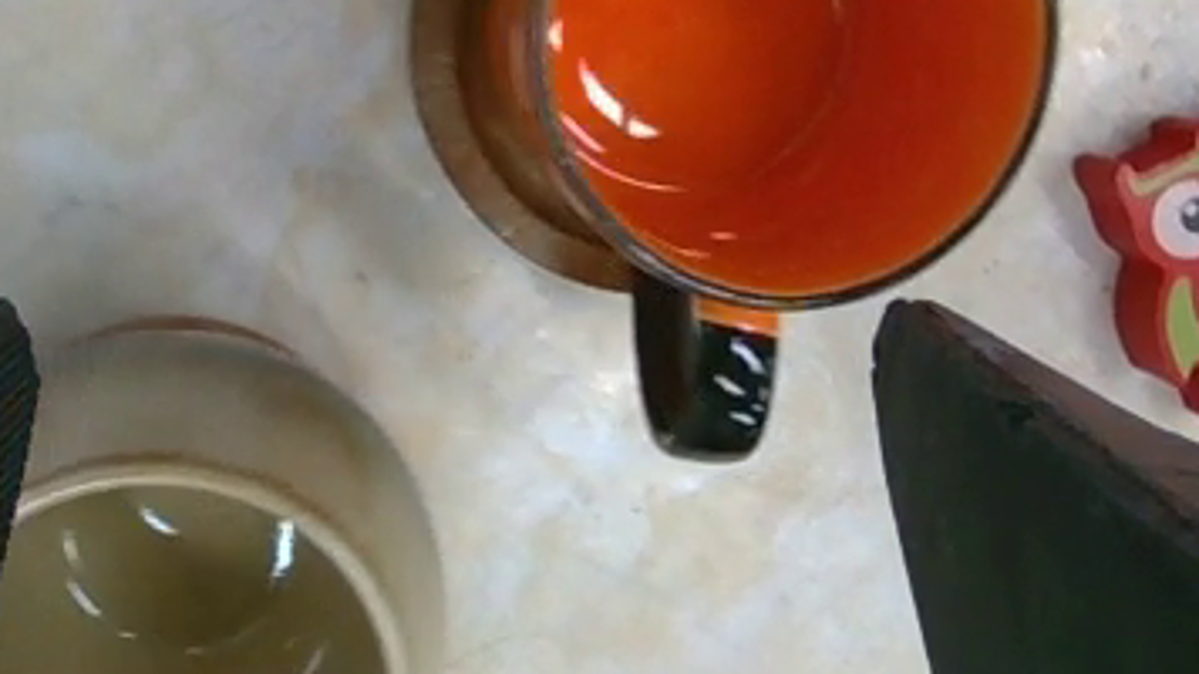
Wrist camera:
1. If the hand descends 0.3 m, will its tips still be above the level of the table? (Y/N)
N
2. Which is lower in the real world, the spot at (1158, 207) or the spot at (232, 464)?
the spot at (1158, 207)
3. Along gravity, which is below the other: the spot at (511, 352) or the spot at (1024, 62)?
the spot at (511, 352)
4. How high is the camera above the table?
0.321 m
